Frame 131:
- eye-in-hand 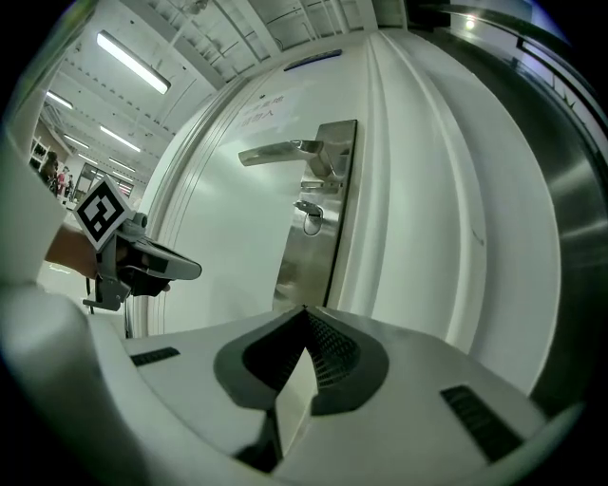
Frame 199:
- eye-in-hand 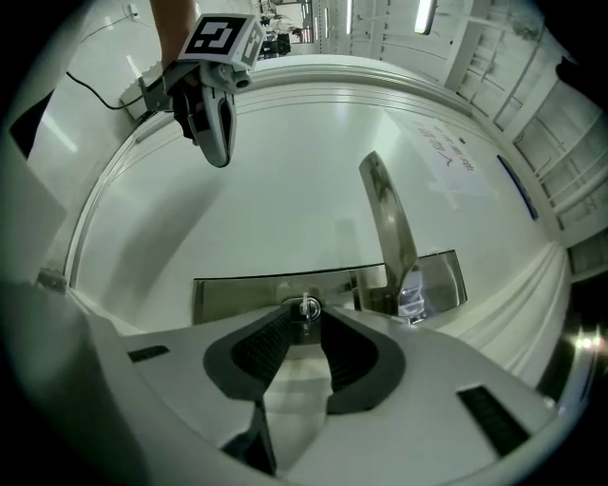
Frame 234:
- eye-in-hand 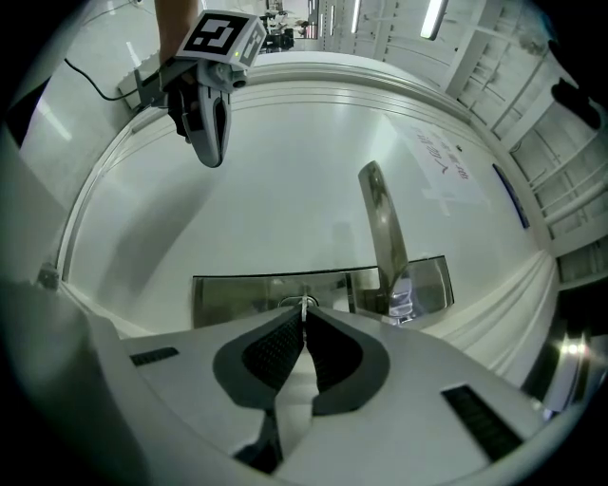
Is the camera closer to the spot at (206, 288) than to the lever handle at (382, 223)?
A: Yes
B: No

B: No

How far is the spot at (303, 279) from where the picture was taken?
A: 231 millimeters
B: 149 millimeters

B: 149 millimeters

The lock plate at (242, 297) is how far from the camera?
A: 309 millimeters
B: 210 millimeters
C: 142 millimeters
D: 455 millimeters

C: 142 millimeters

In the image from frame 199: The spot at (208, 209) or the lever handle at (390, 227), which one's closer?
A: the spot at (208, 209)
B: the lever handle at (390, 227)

B: the lever handle at (390, 227)

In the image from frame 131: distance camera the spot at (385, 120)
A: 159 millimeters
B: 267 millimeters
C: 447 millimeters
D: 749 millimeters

A: 159 millimeters

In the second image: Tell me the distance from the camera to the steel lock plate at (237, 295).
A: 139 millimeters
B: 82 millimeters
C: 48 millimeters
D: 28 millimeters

A: 139 millimeters

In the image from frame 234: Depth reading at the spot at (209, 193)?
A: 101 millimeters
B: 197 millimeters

B: 197 millimeters

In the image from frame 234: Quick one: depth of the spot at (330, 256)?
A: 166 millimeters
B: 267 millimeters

A: 166 millimeters

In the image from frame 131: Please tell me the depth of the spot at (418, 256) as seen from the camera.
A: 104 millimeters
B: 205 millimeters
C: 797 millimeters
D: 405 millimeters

A: 104 millimeters

